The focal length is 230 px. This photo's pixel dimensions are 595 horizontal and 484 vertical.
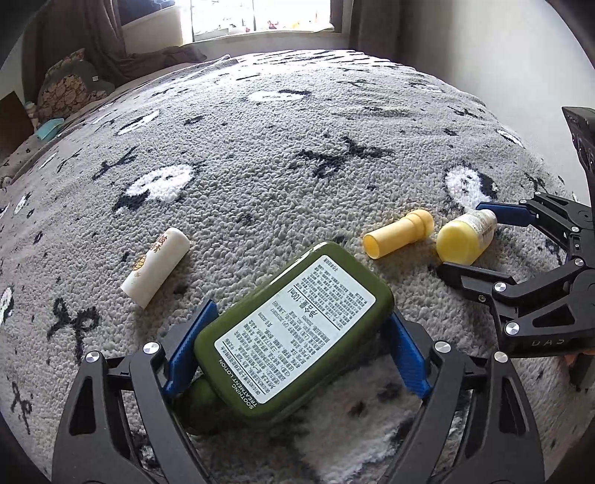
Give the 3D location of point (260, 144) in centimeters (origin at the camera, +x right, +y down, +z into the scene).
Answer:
(-3.8, -9.6, 21.5)

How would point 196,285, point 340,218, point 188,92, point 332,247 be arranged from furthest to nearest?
point 188,92 > point 340,218 > point 196,285 > point 332,247

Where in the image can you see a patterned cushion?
(63,93)

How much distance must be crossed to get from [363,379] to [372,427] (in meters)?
0.03

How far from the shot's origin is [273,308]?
8.6 centimetres

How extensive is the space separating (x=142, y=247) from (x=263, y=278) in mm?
100

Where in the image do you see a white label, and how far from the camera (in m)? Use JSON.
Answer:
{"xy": [293, 339], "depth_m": 0.079}

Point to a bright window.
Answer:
[260, 18]

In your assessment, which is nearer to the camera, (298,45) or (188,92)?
(188,92)

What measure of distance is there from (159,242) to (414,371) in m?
0.15

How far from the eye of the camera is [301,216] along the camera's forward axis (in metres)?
0.15

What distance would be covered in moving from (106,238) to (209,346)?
0.16 m

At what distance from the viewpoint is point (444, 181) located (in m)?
0.18

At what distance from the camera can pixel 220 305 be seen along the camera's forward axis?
0.12 metres

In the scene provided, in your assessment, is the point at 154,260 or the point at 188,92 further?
the point at 188,92

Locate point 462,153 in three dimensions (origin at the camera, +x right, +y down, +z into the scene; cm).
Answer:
(20.7, -10.9, 21.9)

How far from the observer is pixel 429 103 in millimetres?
334

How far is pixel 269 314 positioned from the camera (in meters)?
0.09

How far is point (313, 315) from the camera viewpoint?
3.30 inches

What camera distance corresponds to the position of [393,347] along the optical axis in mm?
88
